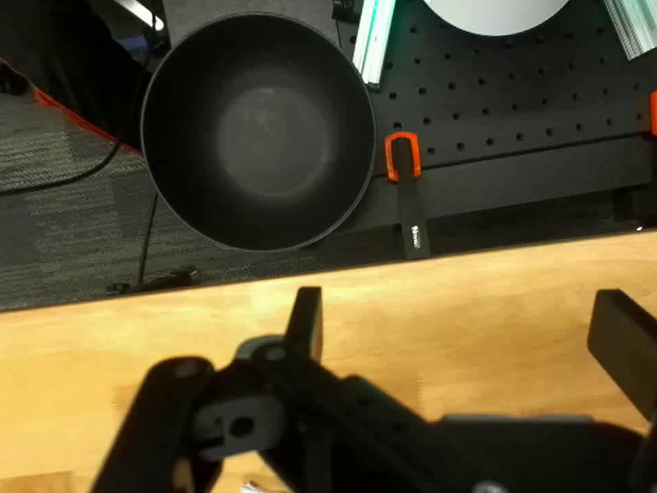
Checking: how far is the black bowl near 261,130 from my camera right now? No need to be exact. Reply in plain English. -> I'd estimate 51 cm.
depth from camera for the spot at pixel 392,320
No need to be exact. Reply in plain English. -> I'd say 43 cm.
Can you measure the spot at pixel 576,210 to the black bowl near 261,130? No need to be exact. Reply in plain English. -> I'd say 111 cm.
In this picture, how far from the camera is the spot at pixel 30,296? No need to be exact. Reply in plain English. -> Depth: 147 cm.
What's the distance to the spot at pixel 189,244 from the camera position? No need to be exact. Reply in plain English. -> About 142 cm from the camera.
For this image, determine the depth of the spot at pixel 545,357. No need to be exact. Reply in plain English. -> Estimated at 43 cm.
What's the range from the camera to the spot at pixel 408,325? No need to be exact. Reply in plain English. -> It's roughly 43 cm from the lens.
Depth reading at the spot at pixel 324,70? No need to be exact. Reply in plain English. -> It's about 47 cm away.
